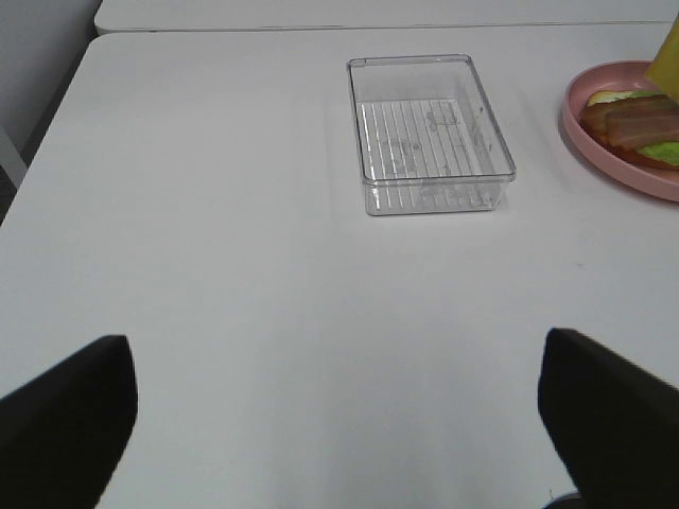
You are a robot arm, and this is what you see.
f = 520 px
what's the real distance the spot at pixel (448, 172) to the spot at pixel (38, 228)

38.2 centimeters.

Give an estimate of the distance between the spot at pixel (587, 326) and the spot at pixel (80, 108).

54.7 centimeters.

Work out how far the spot at pixel (476, 232) is from the spot at pixel (417, 104).

19.2 centimeters.

